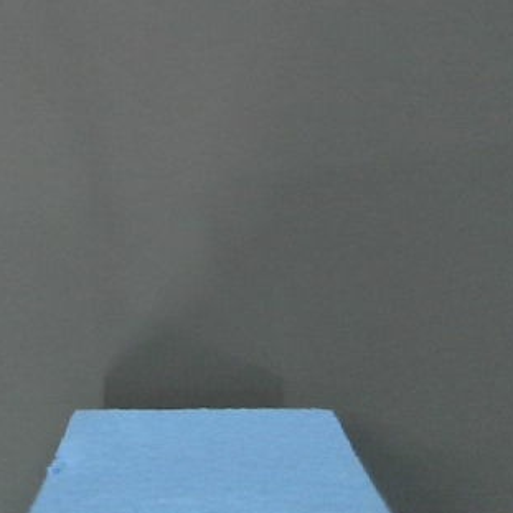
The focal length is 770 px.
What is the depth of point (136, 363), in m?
0.192
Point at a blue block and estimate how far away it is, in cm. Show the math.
Location: (157, 494)
Edges: (40, 493), (376, 493)
Apparent size = 376 - 40 = 336 px
True size ~ 5.7 cm
Distance from the camera = focal length * true size / apparent size = 770 * 5.7 / 336 = 13.1 cm
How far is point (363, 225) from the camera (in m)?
0.191
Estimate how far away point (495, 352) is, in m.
0.192
